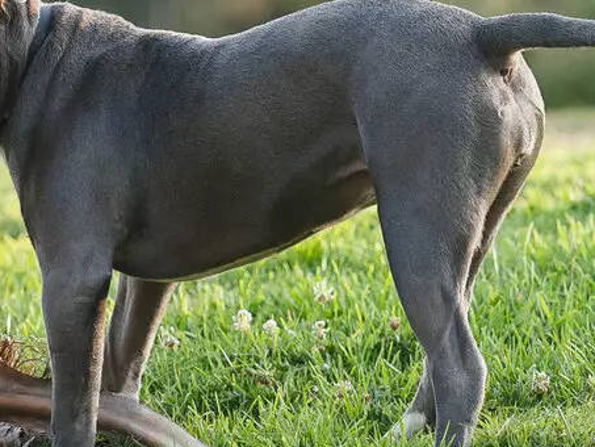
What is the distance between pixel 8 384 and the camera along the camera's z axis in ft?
17.3

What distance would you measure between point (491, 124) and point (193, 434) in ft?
4.75

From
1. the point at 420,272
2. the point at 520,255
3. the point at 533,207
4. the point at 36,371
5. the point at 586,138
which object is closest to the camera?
the point at 420,272

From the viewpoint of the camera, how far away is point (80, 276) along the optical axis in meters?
4.80

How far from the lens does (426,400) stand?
16.3 ft

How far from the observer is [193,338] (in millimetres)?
5924

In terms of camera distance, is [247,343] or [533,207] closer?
[247,343]

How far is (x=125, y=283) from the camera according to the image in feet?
17.9

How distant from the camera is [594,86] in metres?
24.4

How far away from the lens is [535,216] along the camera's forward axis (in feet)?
24.4

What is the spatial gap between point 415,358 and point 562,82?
19.8 metres

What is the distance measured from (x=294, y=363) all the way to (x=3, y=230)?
2907mm

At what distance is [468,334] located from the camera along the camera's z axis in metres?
4.60

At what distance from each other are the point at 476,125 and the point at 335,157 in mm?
445

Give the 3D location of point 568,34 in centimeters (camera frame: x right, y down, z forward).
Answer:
(75, -52, 449)

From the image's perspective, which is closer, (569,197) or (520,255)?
(520,255)

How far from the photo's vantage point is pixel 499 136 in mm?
4533

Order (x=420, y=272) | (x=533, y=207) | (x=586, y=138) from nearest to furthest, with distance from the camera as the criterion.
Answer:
(x=420, y=272)
(x=533, y=207)
(x=586, y=138)

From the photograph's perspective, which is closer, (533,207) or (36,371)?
(36,371)

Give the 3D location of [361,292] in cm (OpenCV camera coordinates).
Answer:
(24, 26, 607)

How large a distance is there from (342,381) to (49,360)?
0.99 metres

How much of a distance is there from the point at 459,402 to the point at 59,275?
4.12 feet

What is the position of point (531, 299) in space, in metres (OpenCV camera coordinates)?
(0.85, 0.28, 5.92)
